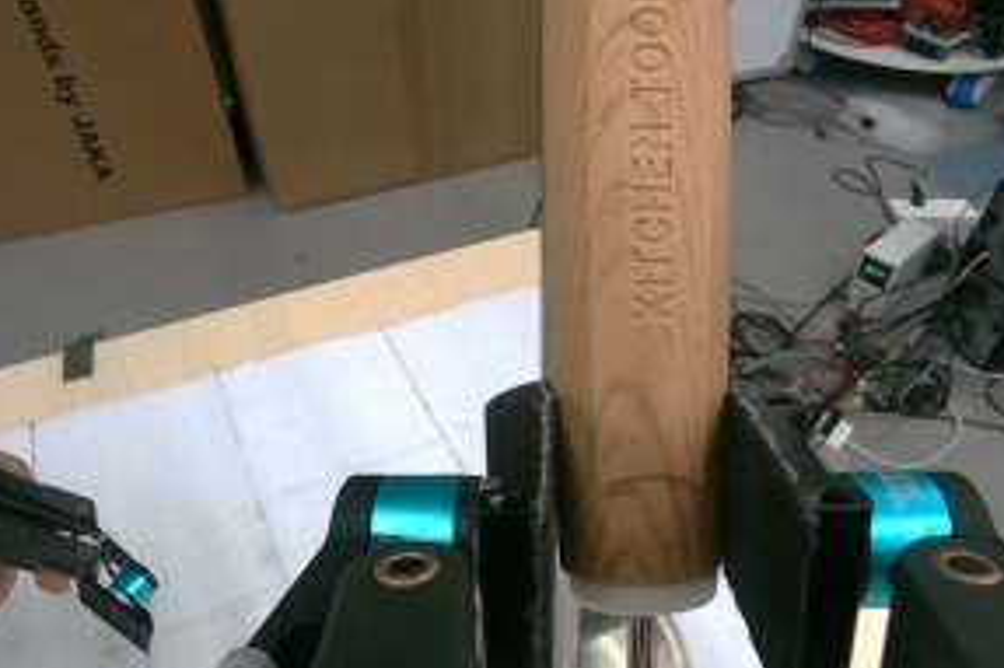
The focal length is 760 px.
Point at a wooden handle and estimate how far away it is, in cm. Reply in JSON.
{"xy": [634, 47], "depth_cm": 9.4}
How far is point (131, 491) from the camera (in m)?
0.486
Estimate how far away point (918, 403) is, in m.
1.441
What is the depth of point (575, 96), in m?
0.097
